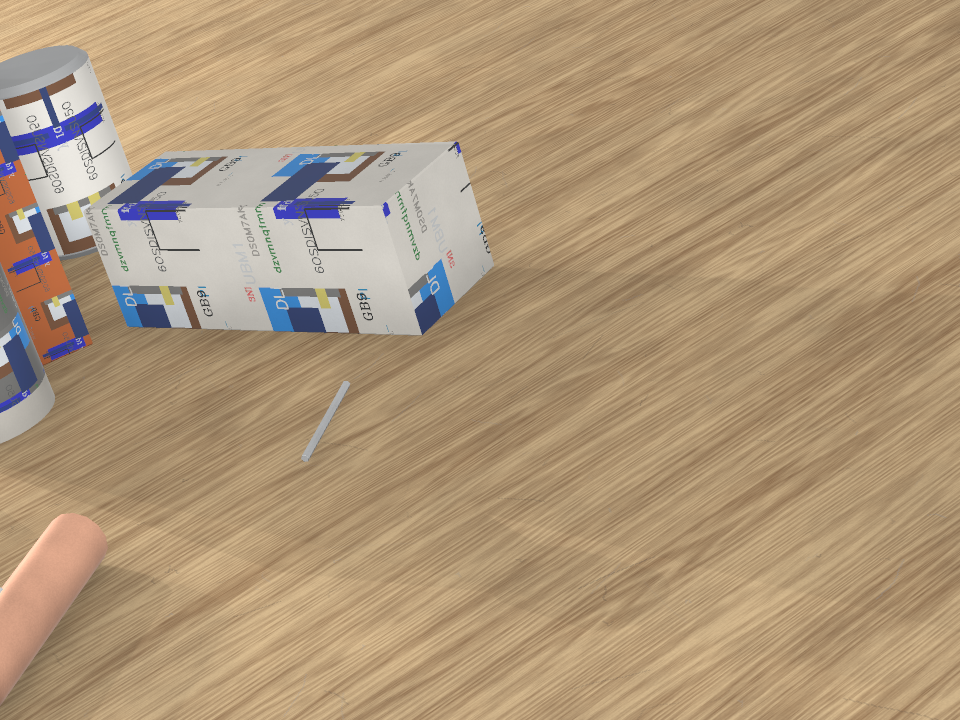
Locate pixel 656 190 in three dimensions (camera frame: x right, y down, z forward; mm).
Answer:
(92, -89, 1067)

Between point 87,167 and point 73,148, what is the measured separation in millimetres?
14

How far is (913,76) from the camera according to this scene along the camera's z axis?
3.647ft

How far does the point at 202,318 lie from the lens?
3.478 ft

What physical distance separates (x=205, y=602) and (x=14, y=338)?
0.798 ft

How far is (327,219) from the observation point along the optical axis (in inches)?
38.49

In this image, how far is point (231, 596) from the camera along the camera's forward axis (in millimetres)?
819

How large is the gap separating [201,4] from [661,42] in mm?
517

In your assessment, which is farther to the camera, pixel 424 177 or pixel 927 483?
pixel 424 177

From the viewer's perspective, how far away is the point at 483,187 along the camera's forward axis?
113.6cm

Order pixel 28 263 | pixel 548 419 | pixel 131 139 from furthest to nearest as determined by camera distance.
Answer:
pixel 131 139
pixel 28 263
pixel 548 419

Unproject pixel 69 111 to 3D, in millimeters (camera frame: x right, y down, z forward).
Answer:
(-236, -143, 1174)

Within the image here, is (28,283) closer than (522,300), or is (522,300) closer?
(522,300)

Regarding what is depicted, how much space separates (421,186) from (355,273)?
0.173 feet

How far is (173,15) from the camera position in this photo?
1644 millimetres

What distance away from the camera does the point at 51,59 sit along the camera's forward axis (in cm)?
119.1

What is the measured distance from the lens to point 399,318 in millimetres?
988
